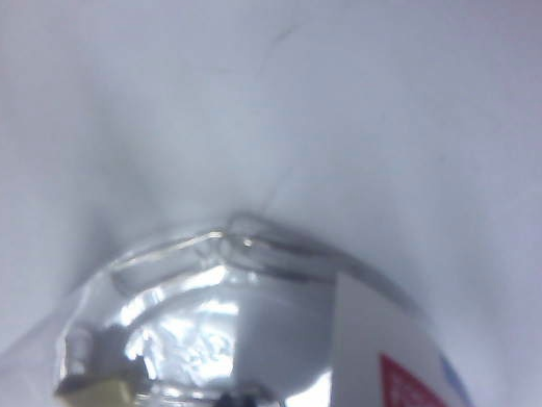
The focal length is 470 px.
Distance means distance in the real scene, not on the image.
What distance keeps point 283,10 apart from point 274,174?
0.079 ft

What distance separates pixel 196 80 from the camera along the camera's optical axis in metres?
0.074

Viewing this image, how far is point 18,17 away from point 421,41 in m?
0.061

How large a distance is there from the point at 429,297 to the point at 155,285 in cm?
5.0

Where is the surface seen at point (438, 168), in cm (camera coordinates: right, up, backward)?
(2.6, 0.5, -7.2)

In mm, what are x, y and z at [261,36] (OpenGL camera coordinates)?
(-1, 24, -70)

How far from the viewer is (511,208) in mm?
72

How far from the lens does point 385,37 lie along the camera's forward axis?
0.067 meters

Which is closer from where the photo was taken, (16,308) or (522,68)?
(522,68)

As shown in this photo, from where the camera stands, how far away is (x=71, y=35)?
7.5 cm

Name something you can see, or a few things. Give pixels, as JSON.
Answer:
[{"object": "jar", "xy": [256, 353]}]

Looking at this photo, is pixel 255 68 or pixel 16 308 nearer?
pixel 255 68

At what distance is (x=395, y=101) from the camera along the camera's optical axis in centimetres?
7.0

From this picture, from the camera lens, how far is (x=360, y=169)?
0.243ft

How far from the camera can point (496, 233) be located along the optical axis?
7.4 cm

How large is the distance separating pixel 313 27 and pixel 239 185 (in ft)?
0.088

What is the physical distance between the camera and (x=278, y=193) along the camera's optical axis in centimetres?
7.7
